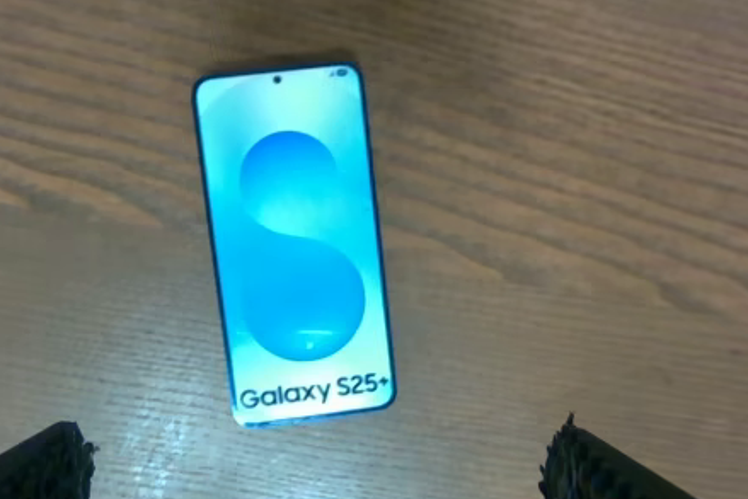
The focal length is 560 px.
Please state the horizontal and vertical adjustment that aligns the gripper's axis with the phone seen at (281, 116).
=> The gripper should go 1.7 centimeters left and 2.2 centimeters up.
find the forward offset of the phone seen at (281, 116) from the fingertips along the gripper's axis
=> Around 17.3 centimeters to go.
